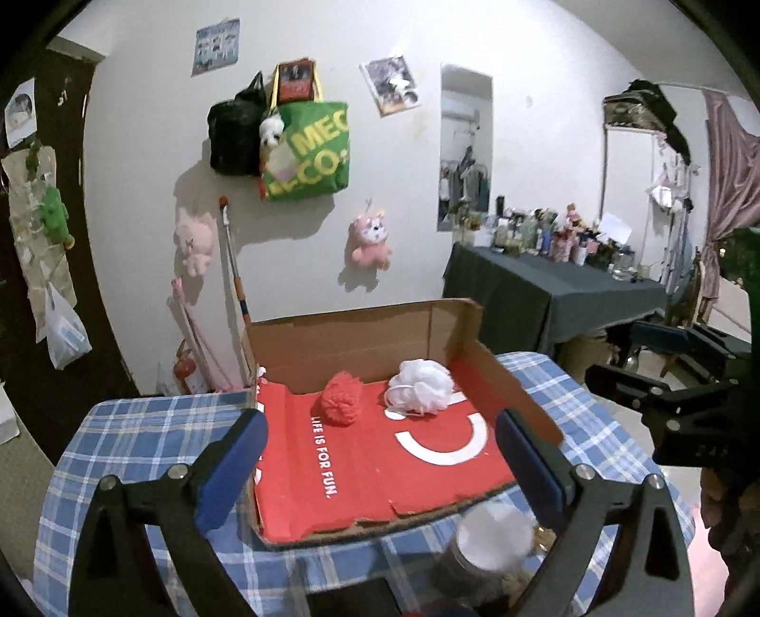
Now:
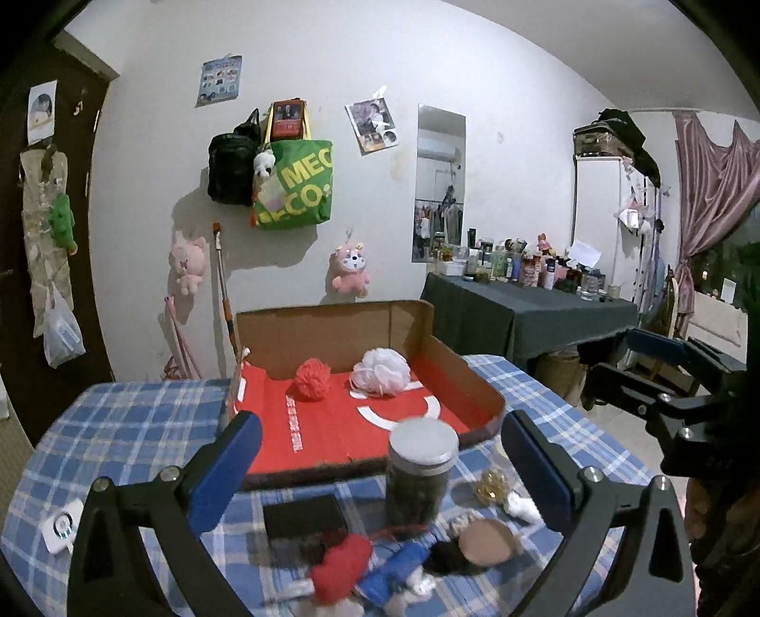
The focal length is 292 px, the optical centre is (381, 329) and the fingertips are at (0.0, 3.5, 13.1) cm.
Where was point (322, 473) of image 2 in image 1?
[362, 529]
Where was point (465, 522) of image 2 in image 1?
[514, 580]
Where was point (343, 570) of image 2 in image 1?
out of view
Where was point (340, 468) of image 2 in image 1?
[382, 523]
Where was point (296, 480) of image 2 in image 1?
[334, 538]
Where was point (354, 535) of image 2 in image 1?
[407, 614]
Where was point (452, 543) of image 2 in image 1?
[500, 600]
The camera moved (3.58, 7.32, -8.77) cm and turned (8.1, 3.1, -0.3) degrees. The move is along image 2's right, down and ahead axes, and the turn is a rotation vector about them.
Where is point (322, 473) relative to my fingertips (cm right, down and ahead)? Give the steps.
Match in image 1: (362, 529)
Lens distortion: too large to triangulate
Depth ≈ 29.4 cm
Right of the camera ≈ -6.6 cm
Down from the camera ≈ 16.1 cm
From the fingertips = (right, down, depth) - fingertips = (-6.6, 16.1, 29.4) - (0.0, 3.5, 13.1) = (-6.6, 12.6, 16.3) cm
If I closed now, would that point be between the fingertips? no
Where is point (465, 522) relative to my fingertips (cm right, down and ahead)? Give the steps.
Match in image 1: (514, 580)
Lens distortion: too large to triangulate
Depth ≈ 24.1 cm
Right of the camera ≈ 8.6 cm
Down from the camera ≈ 19.7 cm
From the fingertips = (right, down, depth) - fingertips = (8.6, 19.7, 24.1) - (0.0, 3.5, 13.1) = (8.6, 16.2, 11.0) cm
If I closed now, would that point be between the fingertips? no
